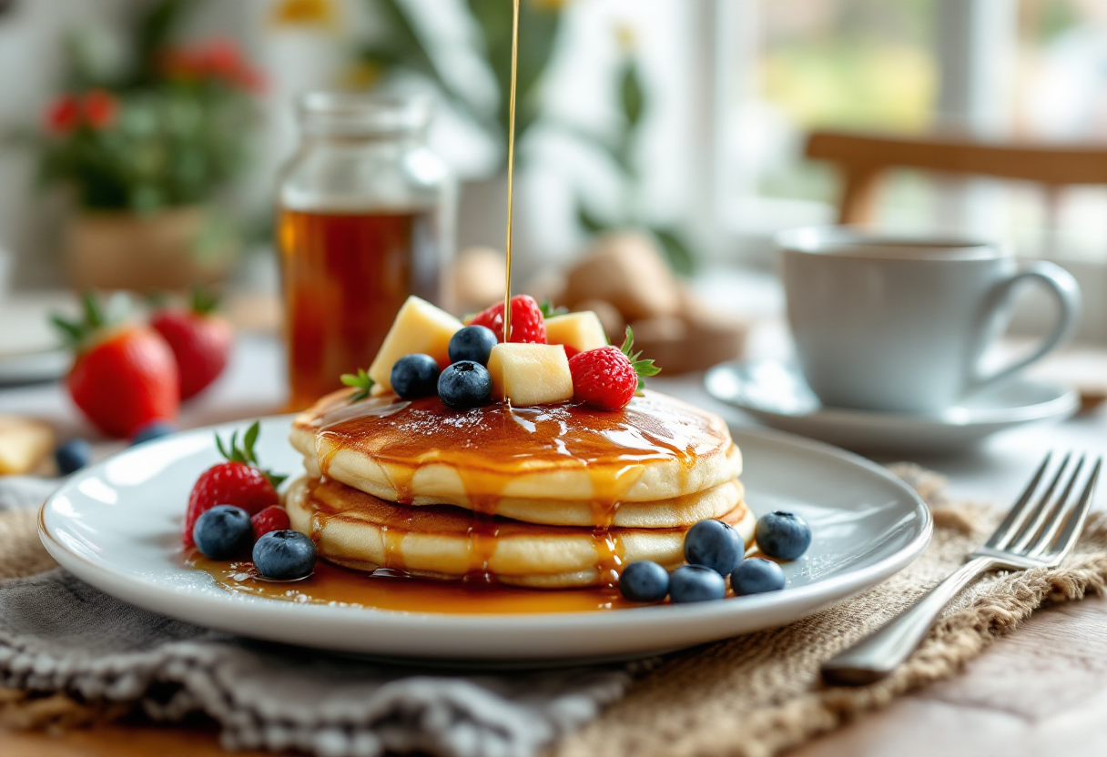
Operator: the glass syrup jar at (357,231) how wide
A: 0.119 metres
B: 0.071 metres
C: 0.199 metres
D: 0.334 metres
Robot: B
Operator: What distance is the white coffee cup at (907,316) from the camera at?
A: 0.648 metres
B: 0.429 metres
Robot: A
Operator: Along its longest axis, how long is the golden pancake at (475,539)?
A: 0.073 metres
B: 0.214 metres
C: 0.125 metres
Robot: C
